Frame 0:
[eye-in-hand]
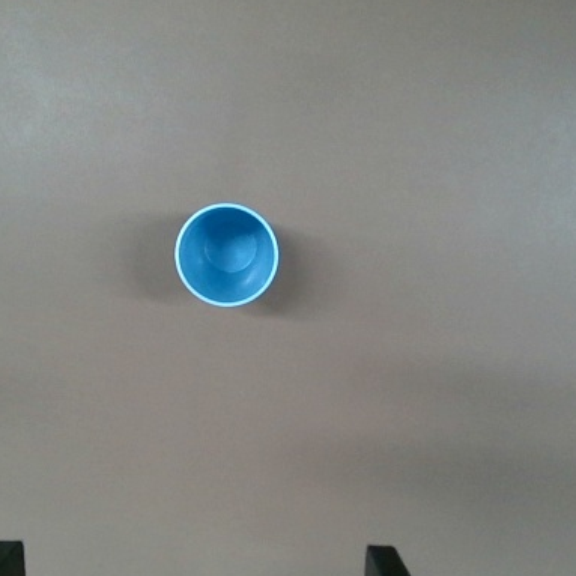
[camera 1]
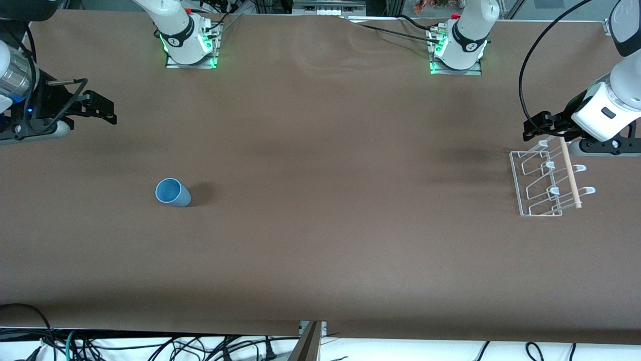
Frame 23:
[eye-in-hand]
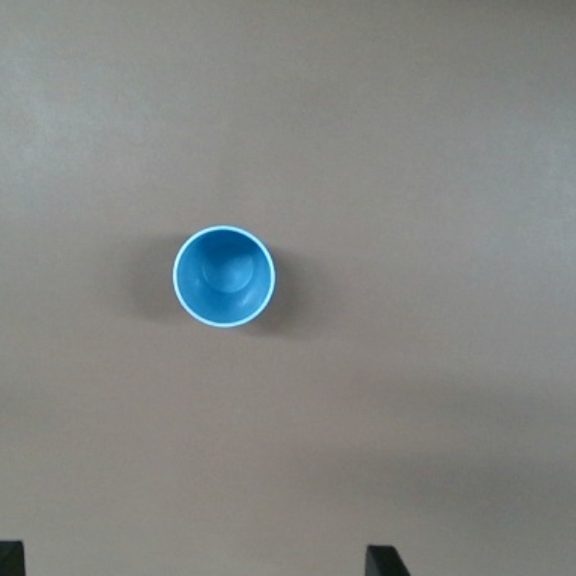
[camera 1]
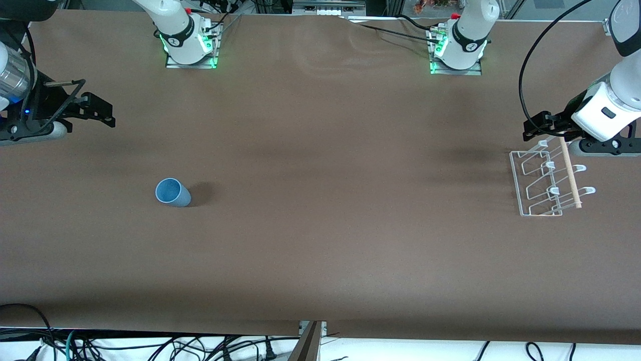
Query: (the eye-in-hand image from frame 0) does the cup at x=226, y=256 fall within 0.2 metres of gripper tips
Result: Nope.
